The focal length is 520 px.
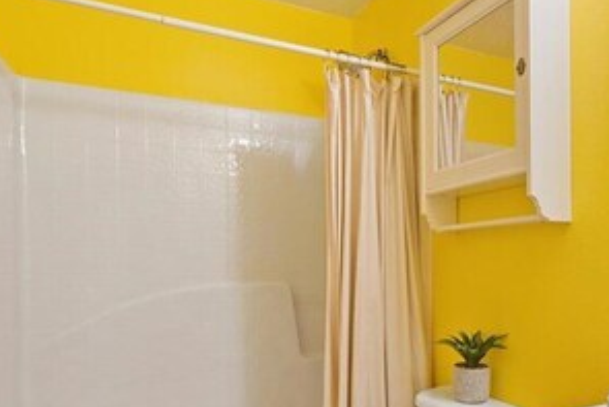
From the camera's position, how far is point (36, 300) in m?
2.14

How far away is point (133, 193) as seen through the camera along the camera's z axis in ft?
7.60

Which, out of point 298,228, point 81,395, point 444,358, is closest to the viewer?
point 444,358

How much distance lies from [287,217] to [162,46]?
0.88m

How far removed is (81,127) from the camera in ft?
7.53

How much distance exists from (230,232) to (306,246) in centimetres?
35

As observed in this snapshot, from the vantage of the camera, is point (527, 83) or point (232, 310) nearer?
point (527, 83)

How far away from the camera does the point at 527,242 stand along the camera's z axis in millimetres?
1417

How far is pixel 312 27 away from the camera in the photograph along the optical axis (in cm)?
263

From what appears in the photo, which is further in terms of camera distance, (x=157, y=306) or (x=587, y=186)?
(x=157, y=306)

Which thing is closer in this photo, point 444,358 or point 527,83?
point 527,83

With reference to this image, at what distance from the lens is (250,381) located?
2289 mm

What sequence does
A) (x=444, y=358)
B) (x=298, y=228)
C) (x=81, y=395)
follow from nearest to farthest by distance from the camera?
(x=444, y=358) < (x=81, y=395) < (x=298, y=228)

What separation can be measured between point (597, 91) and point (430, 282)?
3.08 ft

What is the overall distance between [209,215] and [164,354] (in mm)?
610

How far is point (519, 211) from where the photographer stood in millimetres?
1473

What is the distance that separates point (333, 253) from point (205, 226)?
726 mm

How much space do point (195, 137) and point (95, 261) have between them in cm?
64

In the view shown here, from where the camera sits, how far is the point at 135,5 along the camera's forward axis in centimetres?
242

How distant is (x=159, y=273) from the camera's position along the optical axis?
230 centimetres

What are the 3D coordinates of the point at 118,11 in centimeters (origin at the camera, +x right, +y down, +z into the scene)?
(-55, -58, 187)

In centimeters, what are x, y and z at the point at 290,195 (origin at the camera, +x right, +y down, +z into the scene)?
(-4, -2, 251)

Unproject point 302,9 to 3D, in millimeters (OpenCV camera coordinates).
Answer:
(28, -887, 2613)
